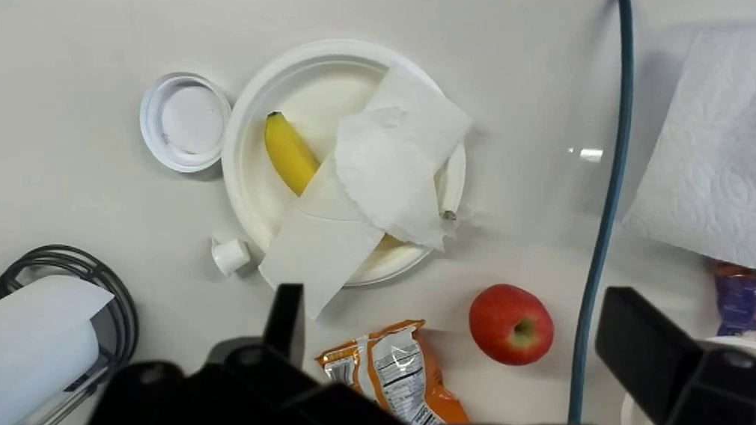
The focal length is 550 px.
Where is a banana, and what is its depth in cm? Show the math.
Position in the image: (287, 153)
Edge pixels: (265, 121), (309, 183)
Size in pixels = √((309 - 265)² + (183 - 121)²) = 76 px
True size ≈ 6.8 cm
Depth = focal length × true size / size in pixels = 550 × 6.8 / 76 = 49.2 cm
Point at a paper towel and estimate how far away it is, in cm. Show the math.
Position in the image: (741, 148)
Edge pixels: (722, 31), (722, 260)
Size in pixels = 260 - 31 = 229 px
True size ≈ 17.0 cm
Depth = focal length × true size / size in pixels = 550 × 17.0 / 229 = 40.8 cm
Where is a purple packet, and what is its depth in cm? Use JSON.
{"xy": [736, 297], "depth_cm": 48.0}
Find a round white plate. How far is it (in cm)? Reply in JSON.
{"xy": [314, 85], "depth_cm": 50.6}
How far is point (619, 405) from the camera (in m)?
0.54
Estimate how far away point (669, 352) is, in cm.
12.6
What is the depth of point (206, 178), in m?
0.55
